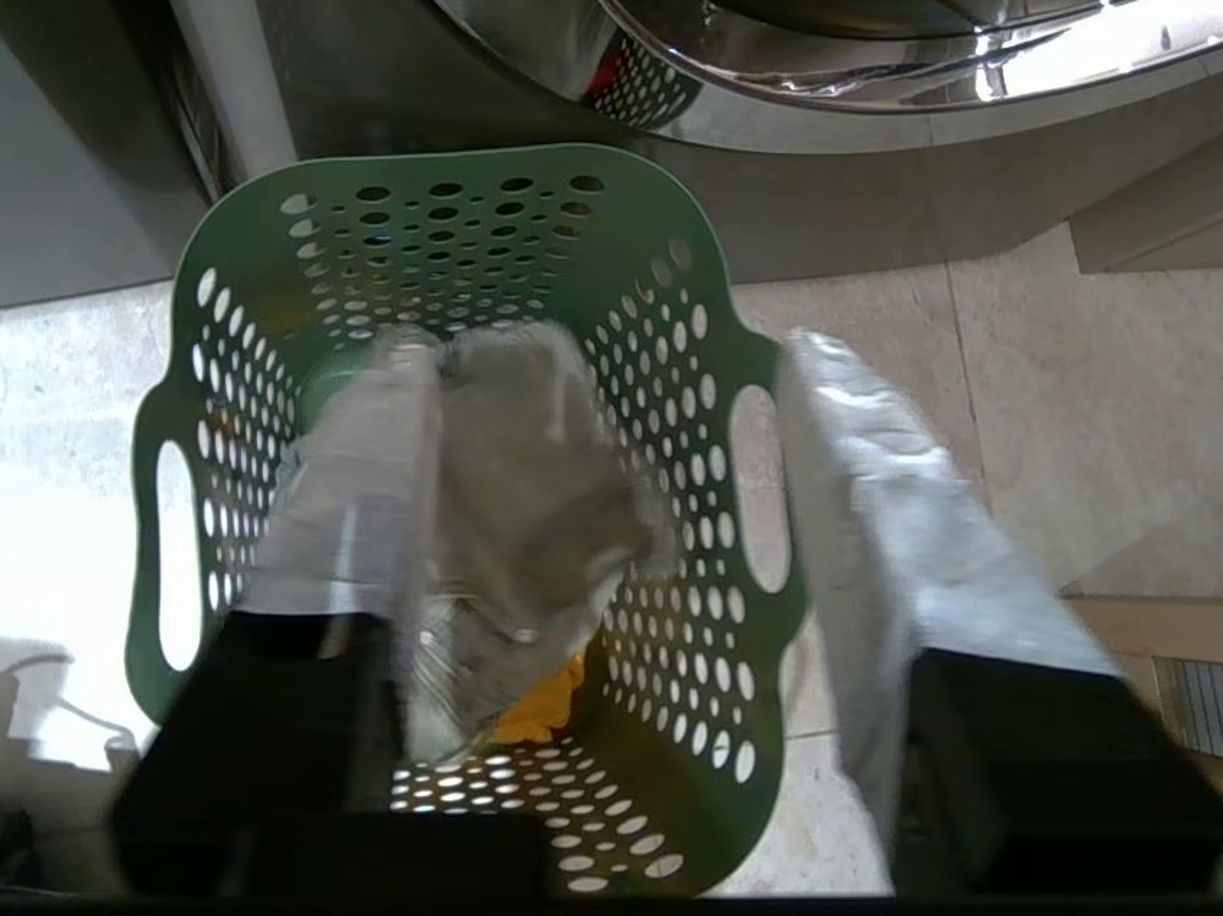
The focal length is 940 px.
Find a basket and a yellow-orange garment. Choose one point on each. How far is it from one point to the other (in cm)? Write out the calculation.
Basket: at (451, 242), depth ≈ 59.5 cm
Yellow-orange garment: at (535, 718), depth ≈ 72.8 cm
Gap in the image plane ≈ 35.1 cm
Depth gap = 72.8 - 59.5 = 13.3 cm
Distance = √(gap in the image plane² + depth gap²) = √(35.1² + 13.3²) = 37.5 cm
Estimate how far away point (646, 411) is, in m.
0.617
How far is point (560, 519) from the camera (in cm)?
61.8
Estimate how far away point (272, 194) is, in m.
0.497
